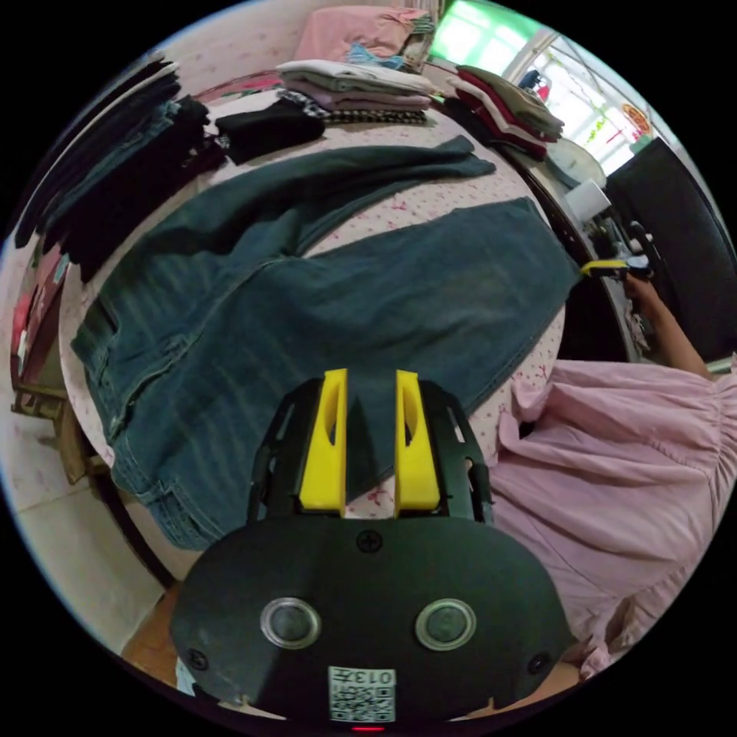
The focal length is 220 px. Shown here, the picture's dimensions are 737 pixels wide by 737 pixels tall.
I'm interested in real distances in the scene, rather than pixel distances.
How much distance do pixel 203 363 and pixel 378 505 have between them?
0.815 ft

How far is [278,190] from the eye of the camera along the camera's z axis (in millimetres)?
193

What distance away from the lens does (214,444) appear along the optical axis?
18.6cm

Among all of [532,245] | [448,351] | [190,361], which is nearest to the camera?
[190,361]

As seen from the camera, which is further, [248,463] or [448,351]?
[448,351]

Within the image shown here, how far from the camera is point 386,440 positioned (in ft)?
0.745

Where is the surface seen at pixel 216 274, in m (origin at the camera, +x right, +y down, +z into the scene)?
(-0.189, -0.122, 0.207)

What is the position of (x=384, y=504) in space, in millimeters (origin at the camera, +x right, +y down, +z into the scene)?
(15, 151, 225)

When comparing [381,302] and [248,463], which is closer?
[248,463]

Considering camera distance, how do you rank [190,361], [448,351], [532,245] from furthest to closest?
1. [532,245]
2. [448,351]
3. [190,361]

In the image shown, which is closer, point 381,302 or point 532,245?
point 381,302

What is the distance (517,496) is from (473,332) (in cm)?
23.1

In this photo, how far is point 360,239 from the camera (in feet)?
0.836

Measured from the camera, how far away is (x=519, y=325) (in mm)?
289

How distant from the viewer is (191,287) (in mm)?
199

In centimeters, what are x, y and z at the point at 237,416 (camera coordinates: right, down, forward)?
(-13.8, 4.3, 19.6)

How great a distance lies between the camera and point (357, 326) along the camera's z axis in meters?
0.233

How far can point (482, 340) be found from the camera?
0.874 feet

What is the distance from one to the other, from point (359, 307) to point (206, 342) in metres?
0.171

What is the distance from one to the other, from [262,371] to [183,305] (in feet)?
0.469

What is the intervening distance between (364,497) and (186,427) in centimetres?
21.3

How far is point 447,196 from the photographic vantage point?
1.000 ft

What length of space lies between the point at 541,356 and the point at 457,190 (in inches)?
13.92
